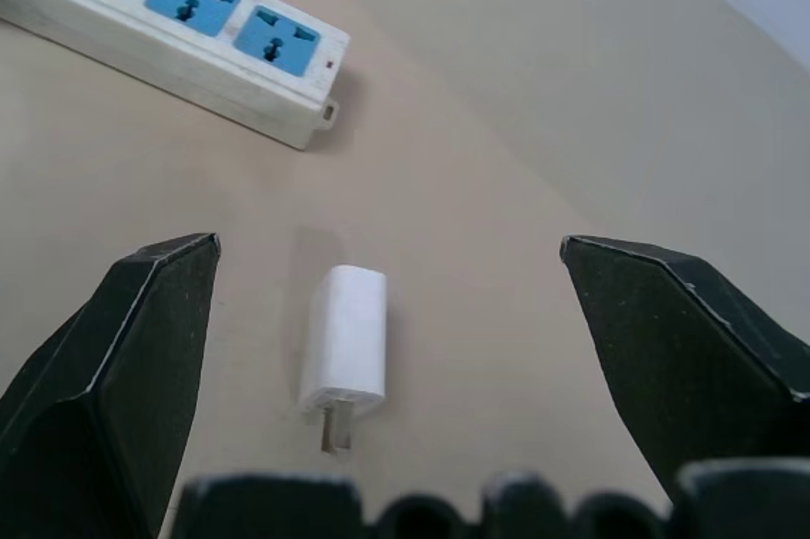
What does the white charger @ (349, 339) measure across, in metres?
That'd be about 0.032 metres.
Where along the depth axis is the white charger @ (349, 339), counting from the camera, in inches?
I'd estimate 7.8 inches.
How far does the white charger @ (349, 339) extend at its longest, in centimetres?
My estimate is 6.5 centimetres.
